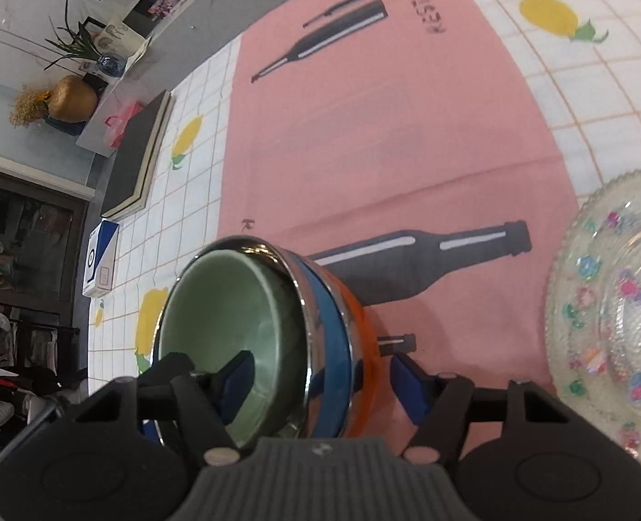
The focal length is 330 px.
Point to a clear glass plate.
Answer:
(622, 317)

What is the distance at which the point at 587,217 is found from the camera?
0.132 m

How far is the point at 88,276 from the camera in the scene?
1.565ft

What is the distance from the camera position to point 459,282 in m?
0.185

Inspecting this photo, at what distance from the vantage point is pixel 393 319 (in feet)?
0.668

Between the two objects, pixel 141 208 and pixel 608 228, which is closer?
pixel 608 228

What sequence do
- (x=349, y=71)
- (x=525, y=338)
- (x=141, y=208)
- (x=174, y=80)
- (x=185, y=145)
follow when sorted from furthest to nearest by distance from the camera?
(x=174, y=80)
(x=141, y=208)
(x=185, y=145)
(x=349, y=71)
(x=525, y=338)

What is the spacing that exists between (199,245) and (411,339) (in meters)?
0.241

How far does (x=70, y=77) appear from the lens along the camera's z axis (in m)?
1.474

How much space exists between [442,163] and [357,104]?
97 mm

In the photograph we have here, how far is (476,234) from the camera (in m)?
0.185

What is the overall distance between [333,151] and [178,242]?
0.698ft

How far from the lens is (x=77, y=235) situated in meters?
2.072

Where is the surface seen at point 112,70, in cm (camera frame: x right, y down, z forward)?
(-115.8, -108.3, 142.6)

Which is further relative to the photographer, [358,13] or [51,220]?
[51,220]

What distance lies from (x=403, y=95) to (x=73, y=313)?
95.63 inches

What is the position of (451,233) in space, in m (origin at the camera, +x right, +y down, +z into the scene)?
(0.078, -0.017, 0.194)

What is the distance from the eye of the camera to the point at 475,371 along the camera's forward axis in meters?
0.167
